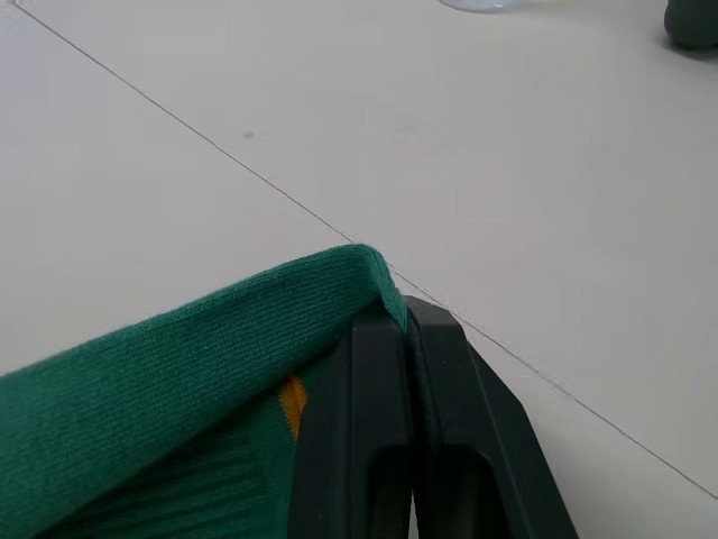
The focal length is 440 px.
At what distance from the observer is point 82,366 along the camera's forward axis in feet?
0.259

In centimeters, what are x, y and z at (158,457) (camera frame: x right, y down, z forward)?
(-3.8, 3.6, 8.2)

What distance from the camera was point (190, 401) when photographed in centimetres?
8.2

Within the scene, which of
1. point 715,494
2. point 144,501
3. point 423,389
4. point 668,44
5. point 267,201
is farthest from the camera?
point 668,44

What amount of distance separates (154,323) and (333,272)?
0.118 feet

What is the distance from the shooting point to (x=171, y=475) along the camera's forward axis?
0.289 ft

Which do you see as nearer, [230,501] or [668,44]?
[230,501]

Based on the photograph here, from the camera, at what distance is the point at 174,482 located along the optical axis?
0.288 ft

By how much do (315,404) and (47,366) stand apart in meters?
0.054

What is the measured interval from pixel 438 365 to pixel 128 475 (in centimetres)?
6.1

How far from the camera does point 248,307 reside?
3.43 inches

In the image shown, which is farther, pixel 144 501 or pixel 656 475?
pixel 656 475

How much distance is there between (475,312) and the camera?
14.3 centimetres

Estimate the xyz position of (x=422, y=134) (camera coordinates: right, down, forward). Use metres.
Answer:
(0.030, -0.063, 0.206)

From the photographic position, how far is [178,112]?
218 mm

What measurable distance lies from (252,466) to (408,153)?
148mm

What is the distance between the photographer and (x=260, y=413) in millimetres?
93

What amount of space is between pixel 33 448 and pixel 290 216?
114 millimetres

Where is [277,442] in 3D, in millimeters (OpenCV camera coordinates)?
(-17, 37, 91)

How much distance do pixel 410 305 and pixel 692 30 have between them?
0.304 meters

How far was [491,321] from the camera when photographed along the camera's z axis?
14.1 centimetres

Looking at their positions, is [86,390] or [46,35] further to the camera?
[46,35]

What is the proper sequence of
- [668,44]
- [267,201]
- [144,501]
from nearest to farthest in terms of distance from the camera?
[144,501], [267,201], [668,44]
